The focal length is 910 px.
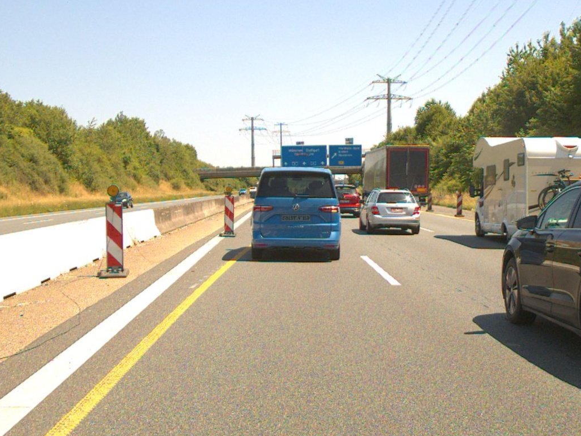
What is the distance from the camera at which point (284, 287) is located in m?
13.8

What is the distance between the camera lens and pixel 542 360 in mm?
8108

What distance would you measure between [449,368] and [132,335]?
3.36m

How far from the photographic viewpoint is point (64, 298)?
12466 millimetres

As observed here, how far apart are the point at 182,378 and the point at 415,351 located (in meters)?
2.37

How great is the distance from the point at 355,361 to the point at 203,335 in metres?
1.93

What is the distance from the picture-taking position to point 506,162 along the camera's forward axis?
82.6 ft

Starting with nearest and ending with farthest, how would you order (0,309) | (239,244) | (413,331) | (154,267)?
(413,331) < (0,309) < (154,267) < (239,244)

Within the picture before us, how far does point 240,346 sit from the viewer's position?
8.75 metres

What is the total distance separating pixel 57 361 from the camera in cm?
795

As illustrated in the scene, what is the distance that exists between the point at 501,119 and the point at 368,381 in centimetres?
7331

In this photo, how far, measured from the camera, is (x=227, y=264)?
17.7m

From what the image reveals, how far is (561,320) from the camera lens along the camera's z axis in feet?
28.8

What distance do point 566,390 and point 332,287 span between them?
23.2 ft

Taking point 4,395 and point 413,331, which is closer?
point 4,395

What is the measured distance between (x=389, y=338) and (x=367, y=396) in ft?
8.64

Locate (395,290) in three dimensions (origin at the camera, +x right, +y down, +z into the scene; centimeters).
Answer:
(155, 102, 1342)

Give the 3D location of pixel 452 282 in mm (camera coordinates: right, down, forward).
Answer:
(2618, 995, 14682)

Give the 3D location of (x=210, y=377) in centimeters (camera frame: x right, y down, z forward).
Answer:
(-64, 121, 733)

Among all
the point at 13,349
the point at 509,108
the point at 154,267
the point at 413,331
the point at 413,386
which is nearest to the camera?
the point at 413,386

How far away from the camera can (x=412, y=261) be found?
61.2ft

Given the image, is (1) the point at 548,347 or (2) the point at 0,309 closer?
(1) the point at 548,347
